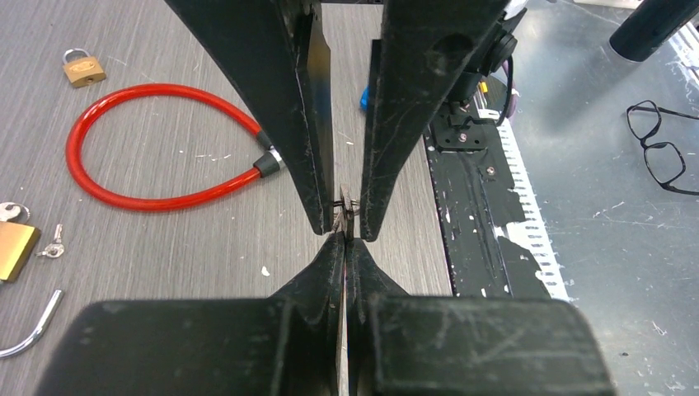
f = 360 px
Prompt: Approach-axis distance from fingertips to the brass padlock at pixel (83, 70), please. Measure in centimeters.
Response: 30.3 cm.

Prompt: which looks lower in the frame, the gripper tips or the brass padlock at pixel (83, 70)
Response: The gripper tips.

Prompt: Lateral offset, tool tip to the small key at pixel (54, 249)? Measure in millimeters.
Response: Left 274 mm.

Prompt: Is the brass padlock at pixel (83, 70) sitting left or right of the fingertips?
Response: Left.

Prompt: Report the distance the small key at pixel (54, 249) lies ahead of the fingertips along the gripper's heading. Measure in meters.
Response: 0.096 m.

